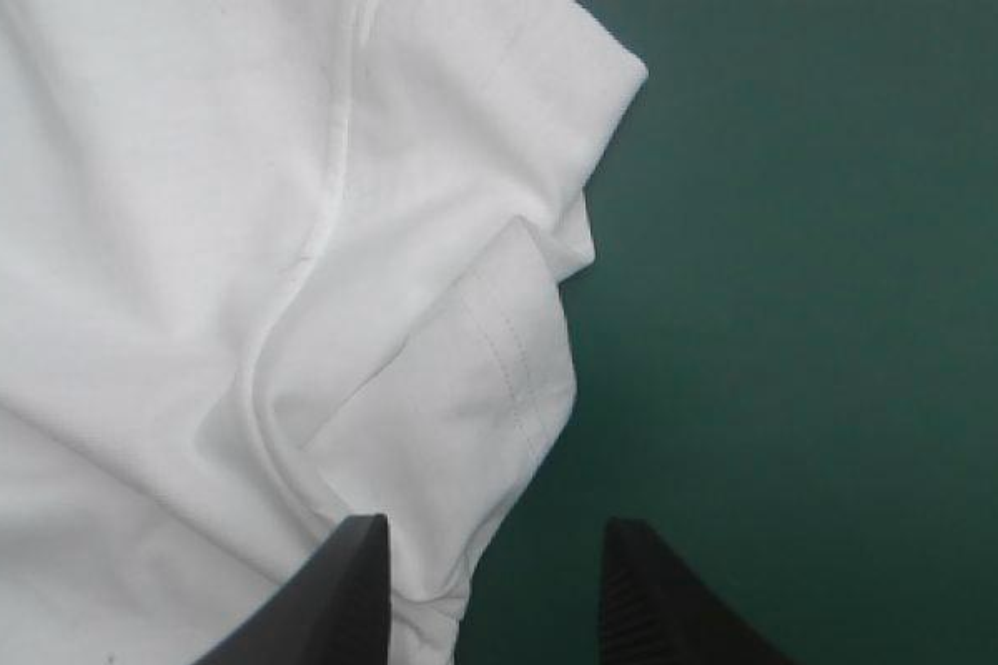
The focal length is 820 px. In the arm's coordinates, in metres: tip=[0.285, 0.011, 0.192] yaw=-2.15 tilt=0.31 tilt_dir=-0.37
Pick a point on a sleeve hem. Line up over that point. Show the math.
Sleeve hem: at (489, 359)
Where the gripper would land: (513, 463)
Offset right in the picture ≈ -0.006 m
Offset up in the picture ≈ 0.028 m
Picture right, in the arm's axes = (cos(yaw), sin(yaw)) = (cos(-2.15), sin(-2.15)) = (-0.547, -0.837)
Picture up, in the arm's axes = (-sin(yaw), cos(yaw)) = (0.837, -0.547)
Move = offset right × picture right + offset up × picture up = -0.006 × (-0.547, -0.837) + 0.028 × (0.837, -0.547) = (0.027, -0.010) m
New position = tip + move = (0.285, 0.011) + (0.027, -0.010) = (0.312, 0.001) m
Length of the move = √(0.027² + (-0.010)²) = 0.029 m
Already lined up (within 0.02 m)? 0.029 ≥ 0.02, so no
